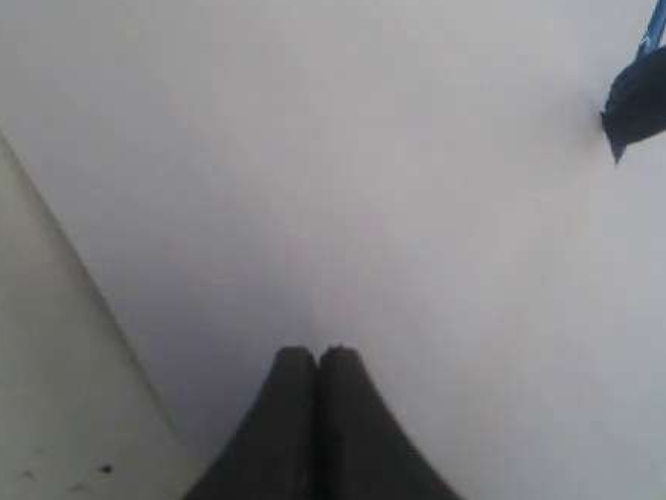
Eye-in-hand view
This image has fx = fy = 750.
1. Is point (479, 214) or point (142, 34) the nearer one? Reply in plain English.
Point (142, 34) is closest.
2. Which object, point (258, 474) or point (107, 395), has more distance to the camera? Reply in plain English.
The farther one is point (107, 395).
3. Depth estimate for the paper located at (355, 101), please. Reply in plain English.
Looks like 16 cm.
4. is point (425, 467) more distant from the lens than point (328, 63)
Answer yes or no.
no
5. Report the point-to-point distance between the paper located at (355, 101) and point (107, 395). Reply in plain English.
About 8 cm apart.
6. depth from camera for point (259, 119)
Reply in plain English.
Estimated at 15 cm.
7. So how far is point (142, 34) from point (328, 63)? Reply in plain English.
The distance is about 4 cm.
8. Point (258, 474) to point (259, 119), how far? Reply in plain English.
Somewhere around 8 cm.
